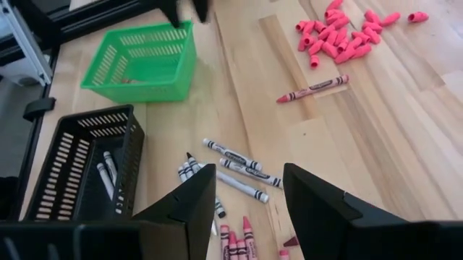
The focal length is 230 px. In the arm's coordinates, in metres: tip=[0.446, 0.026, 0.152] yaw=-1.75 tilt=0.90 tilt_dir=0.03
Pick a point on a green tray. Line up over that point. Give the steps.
Green tray: pixel (141, 61)
Where the gripper would land: (278, 222)
Error right in the picture: about -0.205 m
Error up in the picture: about 0.264 m
Picture right, in the arm's axes = (cos(yaw), sin(yaw)) = (cos(-1.75), sin(-1.75)) = (-0.178, -0.984)
Picture up, in the arm's axes = (-sin(yaw), cos(yaw)) = (0.984, -0.178)
Move = error right * picture right + error up * picture up = -0.205 * (-0.178, -0.984) + 0.264 * (0.984, -0.178) = (0.296, 0.155) m
Goal = tip + move = (0.446, 0.026) + (0.296, 0.155) = (0.742, 0.181) m
Distance to move = sqrt(0.296^2 + 0.155^2) = 0.334 m
Lined up before moving (within 0.02 m)? 0.334 >= 0.02, so no
